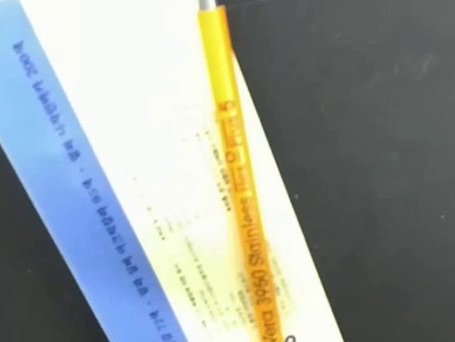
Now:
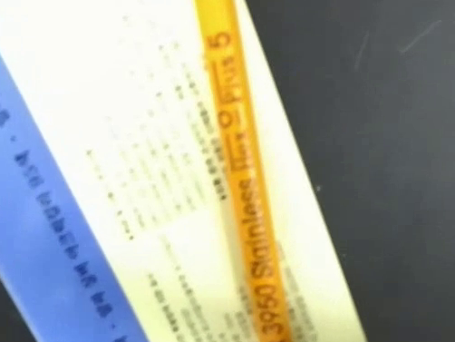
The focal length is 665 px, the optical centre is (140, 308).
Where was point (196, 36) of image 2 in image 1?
[210, 101]
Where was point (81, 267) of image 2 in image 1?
[126, 259]
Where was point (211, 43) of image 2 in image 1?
[221, 107]
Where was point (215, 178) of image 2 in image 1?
[223, 195]
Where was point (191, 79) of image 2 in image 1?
[206, 129]
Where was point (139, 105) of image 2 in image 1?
[170, 147]
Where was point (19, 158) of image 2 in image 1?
[85, 183]
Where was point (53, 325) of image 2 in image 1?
[104, 302]
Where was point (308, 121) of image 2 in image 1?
[288, 147]
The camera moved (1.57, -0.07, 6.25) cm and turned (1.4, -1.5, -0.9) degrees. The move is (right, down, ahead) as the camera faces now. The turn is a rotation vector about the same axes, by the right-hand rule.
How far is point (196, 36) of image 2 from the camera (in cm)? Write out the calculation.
In image 1: (210, 101)
Lens distortion: small
Corrected for the turn = (210, 101) rotated by (-1.4, 1.5, 0.9) degrees = (230, 119)
Parallax in y = 119 - 36 = 83 px
Pixels from centre = 119 - 308 = -189 px
Depth = (focal length * move down - pixels from centre * move ahead) / parallax = (665 * (-0.07) - (-189) * 6.25) / 83 = (-46.55 - (-1181.25)) / 83 = 1134.7 / 83 = 13.7 cm
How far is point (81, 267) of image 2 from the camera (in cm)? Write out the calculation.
In image 1: (126, 259)
Lens distortion: small
Corrected for the turn = (126, 259) rotated by (-1.4, 1.5, 0.9) degrees = (144, 275)
Parallax in x = 144 - 81 = 63 px
Pixels from centre = 144 - 140 = 4 px
Depth = (focal length * move right - pixels from centre * move ahead) / parallax = (665 * 1.57 - 4 * 6.25) / 63 = (1044.05 - 25) / 63 = 1019.05 / 63 = 16.2 cm
